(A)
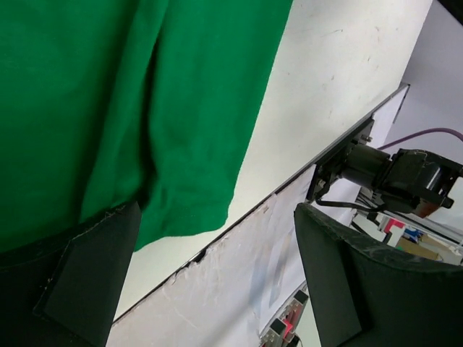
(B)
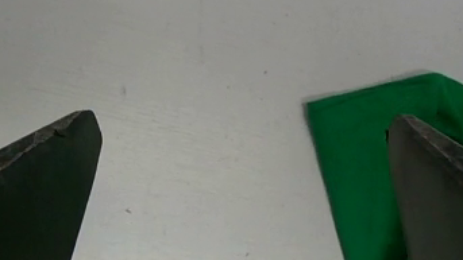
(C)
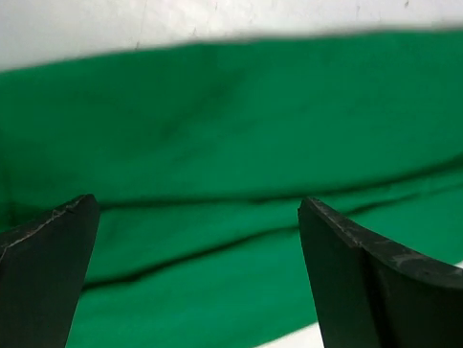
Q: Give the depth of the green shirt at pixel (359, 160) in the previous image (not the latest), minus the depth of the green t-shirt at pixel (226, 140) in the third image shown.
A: 24.5 cm
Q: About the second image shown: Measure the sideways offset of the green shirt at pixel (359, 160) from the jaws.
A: right by 8.7 cm
